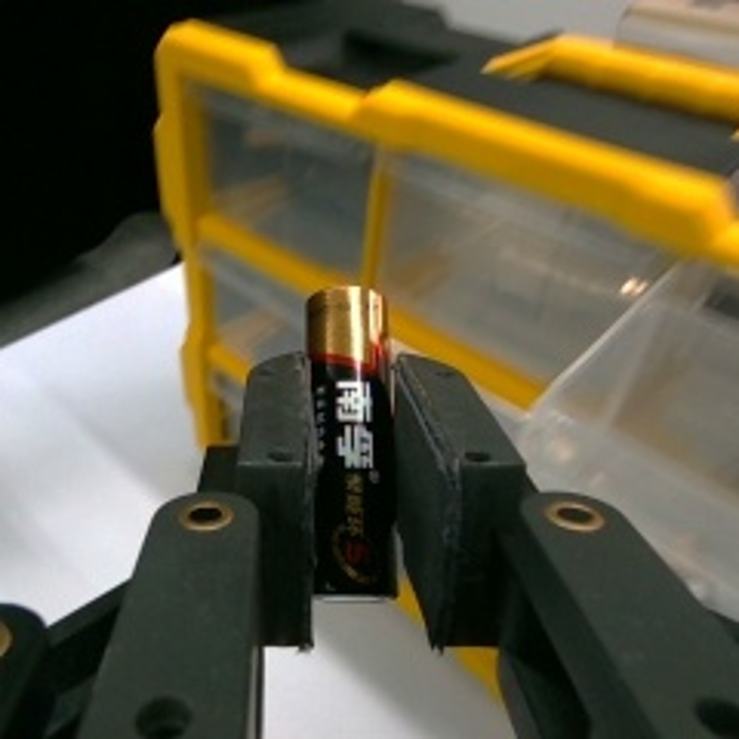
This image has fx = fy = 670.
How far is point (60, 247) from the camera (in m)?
1.568
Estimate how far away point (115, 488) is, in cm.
50.7
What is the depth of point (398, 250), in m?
0.295
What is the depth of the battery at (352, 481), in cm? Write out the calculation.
Actual span ≈ 4.2 cm
Edges: (346, 287), (357, 595)
Apparent span = √((357 - 346)² + (595 - 287)²) = 308 px
Depth = focal length · actual span / apparent span = 670 · 4.2 / 308 = 9.1 cm
